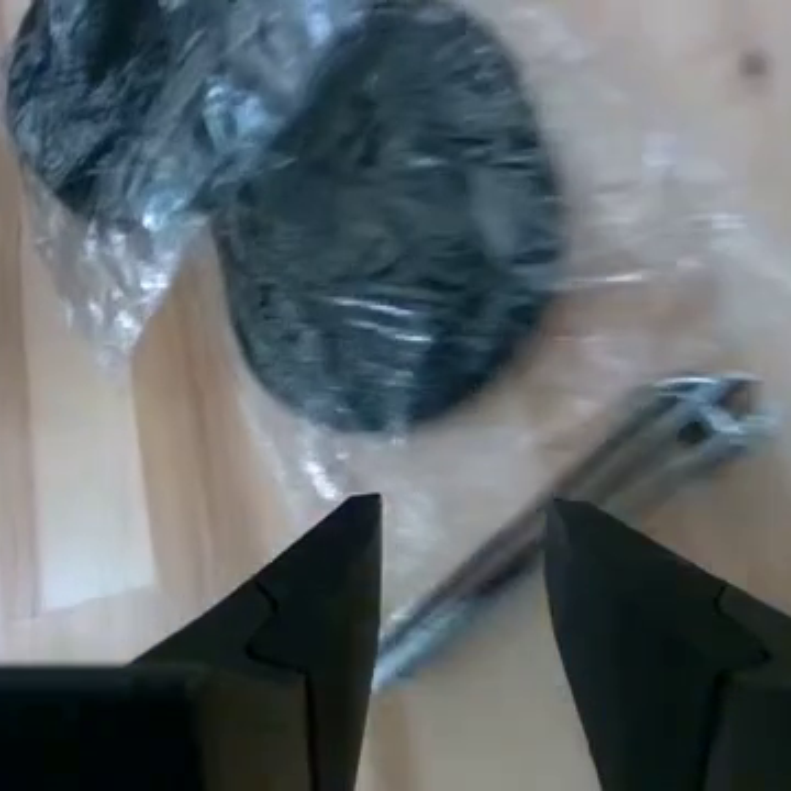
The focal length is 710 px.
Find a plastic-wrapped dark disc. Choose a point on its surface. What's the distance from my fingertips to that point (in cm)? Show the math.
Where the fingertips would meet: pixel (465, 522), depth ≈ 10.9 cm
Plastic-wrapped dark disc: pixel (387, 238), depth ≈ 14.1 cm
Forward = object depth - fingertip depth = 14.1 - 10.9 = 3.2 cm
Right of the fingertips ≈ -1.2 cm
Down from the fingertips ≈ -5.1 cm
Distance = √(forward² + right² + down²) = √(3.2² + (-1.2)² + (-5.1)²) = 6.1 cm
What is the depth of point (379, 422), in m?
0.136
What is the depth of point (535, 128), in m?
0.136
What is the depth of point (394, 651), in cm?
12.9
